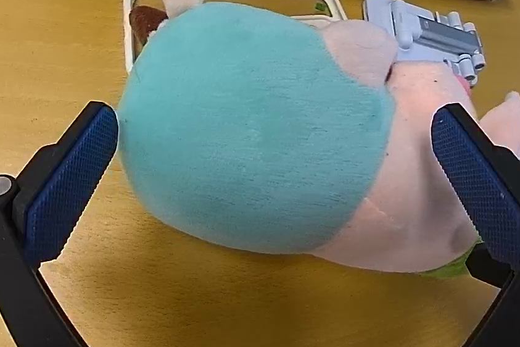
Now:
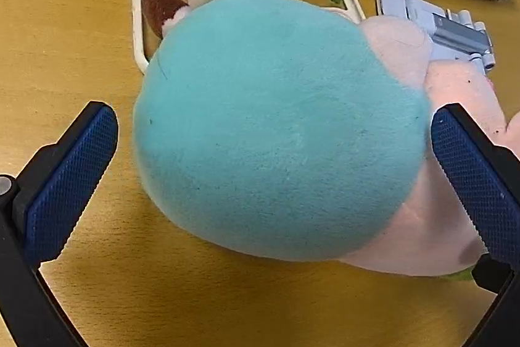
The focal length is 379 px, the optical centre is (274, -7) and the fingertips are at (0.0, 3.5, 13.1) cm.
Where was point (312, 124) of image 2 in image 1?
[266, 120]
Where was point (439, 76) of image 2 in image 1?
[405, 76]
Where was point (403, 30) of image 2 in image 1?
[363, 33]
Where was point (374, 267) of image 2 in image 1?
[347, 261]
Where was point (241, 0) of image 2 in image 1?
[208, 11]
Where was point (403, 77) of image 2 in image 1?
[360, 77]
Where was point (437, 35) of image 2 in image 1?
[422, 37]
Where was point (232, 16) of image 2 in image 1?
[198, 26]
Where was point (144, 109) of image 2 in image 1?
[122, 111]
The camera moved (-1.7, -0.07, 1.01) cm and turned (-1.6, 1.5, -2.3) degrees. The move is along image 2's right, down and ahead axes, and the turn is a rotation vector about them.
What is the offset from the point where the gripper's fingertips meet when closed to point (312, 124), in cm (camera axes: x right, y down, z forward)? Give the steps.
In image 1: (266, 120)
Lens distortion: small
Corrected for the turn = (266, 120) rotated by (1.6, -1.5, 2.3) degrees = (251, 108)
Disparity in x = 251 - 312 = -61 px
Pixels from centre = 251 - 274 = -23 px
Depth = (focal length * move right - pixels from centre * move ahead) / disparity = (379 * (-1.7) - (-23) * 1.01) / (-61) = (-644.3 - (-23.23)) / (-61) = -621.07 / (-61) = 10.2 cm
Right of the camera ~ 1.1 cm
Down from the camera ~ 3.7 cm
Offset = (right, down, depth) - fingertips = (1.1, 3.7, 10.2) - (0.0, 3.5, 13.1) = (1.1, 0.2, -2.9) cm
If I closed now, would that point be between the fingertips? maybe
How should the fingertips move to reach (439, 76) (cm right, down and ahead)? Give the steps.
In image 1: (405, 76)
Lens distortion: too large to triangulate
Depth by eye ~ 13.8 cm
Right of the camera ~ 6.5 cm
Down from the camera ~ 3.3 cm
Offset = (right, down, depth) - fingertips = (6.5, 3.3, 13.8) - (0.0, 3.5, 13.1) = (6.5, -0.2, 0.7) cm
If I closed now, would that point be between the fingertips? no
